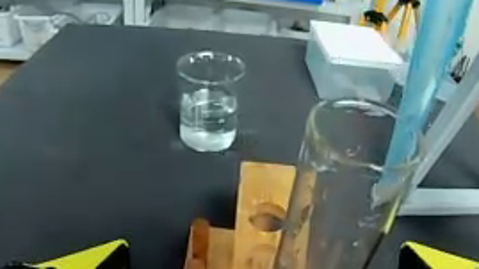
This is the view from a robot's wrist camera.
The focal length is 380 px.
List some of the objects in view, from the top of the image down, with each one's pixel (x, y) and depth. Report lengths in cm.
- white plastic box: [342, 61]; 45.3 cm
- glass beaker: [209, 111]; 34.3 cm

